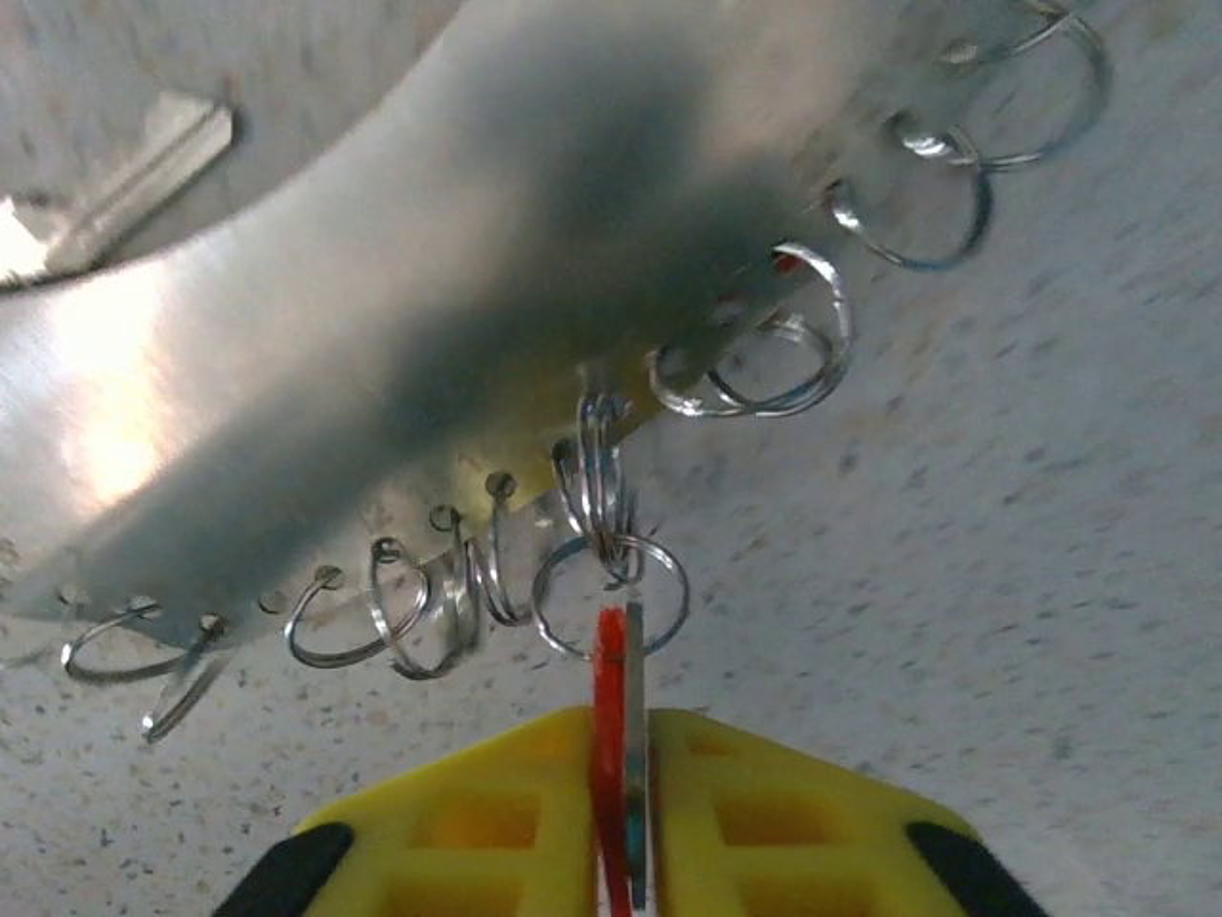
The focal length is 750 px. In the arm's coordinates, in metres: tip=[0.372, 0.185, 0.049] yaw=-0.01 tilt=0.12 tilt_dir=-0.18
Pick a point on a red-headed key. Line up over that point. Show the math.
Red-headed key: at (611, 684)
Going straight down, the gripper lands at: (597, 571)
Gap right in the image ≈ -0.002 m
Gap up in the image ≈ 0.019 m, after correcting for the viewing angle (in raw pixels, the point is below the landing spot)
Image right, in the arm's axes = (cos(yaw), sin(yaw)) = (cos(-0.01), sin(-0.01)) = (1.000, -0.010)
Image up, in the arm's axes = (-sin(yaw), cos(yaw)) = (0.010, 1.000)
Move = gap right * image right + gap up * image up = -0.002 * (1.000, -0.010) + 0.019 * (0.010, 1.000) = (-0.002, 0.019) m
Goal = tip + move = (0.372, 0.185) + (-0.002, 0.019) = (0.370, 0.204) m
Distance to move = sqrt((-0.002)^2 + 0.019^2) = 0.019 m
Lined up already (within 0.02 m)? 0.019 < 0.02, so yes
